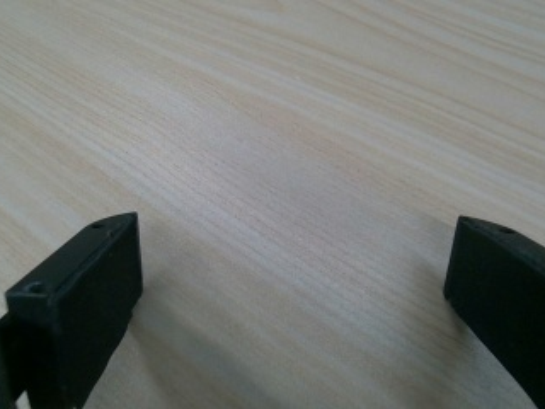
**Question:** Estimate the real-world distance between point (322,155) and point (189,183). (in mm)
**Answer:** My estimate is 45 millimeters.

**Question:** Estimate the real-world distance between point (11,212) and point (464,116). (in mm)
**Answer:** My estimate is 156 millimeters.

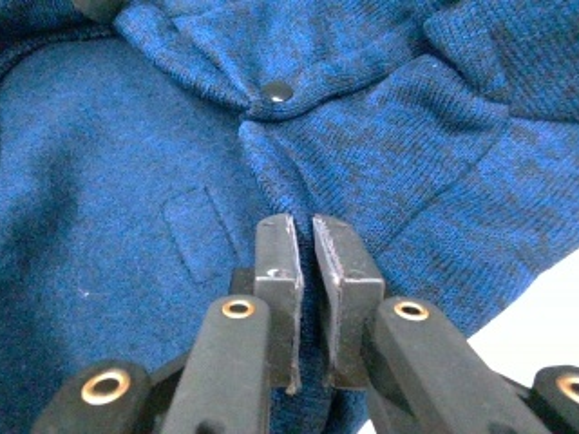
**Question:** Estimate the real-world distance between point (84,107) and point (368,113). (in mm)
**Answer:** My estimate is 115 millimeters.

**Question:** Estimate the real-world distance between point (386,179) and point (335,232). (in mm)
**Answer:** My estimate is 38 millimeters.

